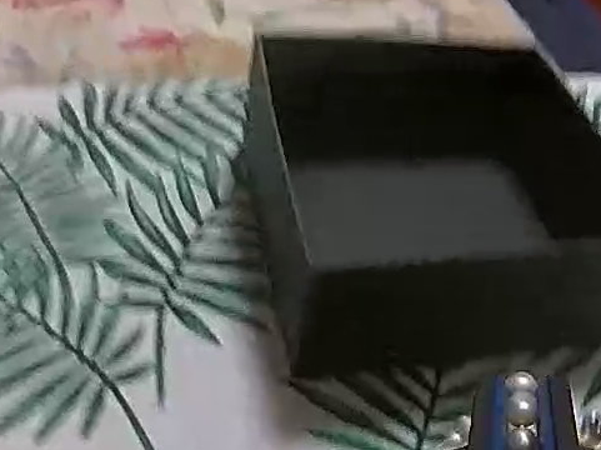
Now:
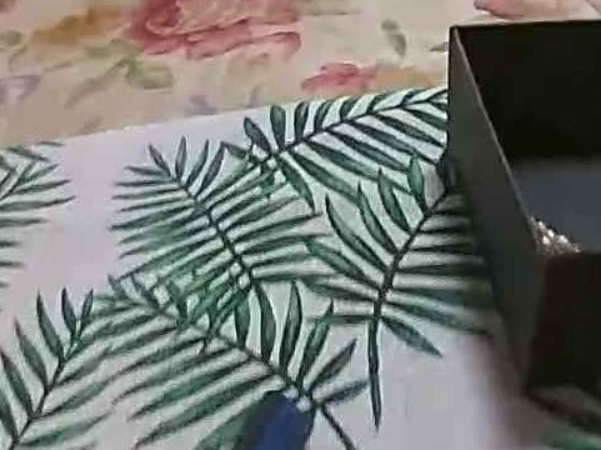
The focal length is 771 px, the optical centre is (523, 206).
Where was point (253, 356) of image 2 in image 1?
[52, 333]
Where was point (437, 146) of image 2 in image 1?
[234, 141]
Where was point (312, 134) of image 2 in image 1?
[121, 117]
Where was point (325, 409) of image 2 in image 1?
[115, 387]
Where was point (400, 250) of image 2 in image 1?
[190, 240]
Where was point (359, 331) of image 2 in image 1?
[148, 316]
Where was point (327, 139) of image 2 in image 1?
[134, 124]
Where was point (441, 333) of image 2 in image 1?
[222, 322]
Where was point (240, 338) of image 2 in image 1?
[41, 314]
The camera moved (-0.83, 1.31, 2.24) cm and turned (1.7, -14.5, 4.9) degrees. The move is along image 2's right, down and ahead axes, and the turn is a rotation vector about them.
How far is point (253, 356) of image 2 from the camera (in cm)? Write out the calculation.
In image 1: (52, 333)
Lens distortion: too large to triangulate
Depth ≈ 22.8 cm
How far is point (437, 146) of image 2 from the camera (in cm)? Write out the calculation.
In image 1: (234, 141)
Lens distortion: too large to triangulate
Depth ≈ 32.1 cm
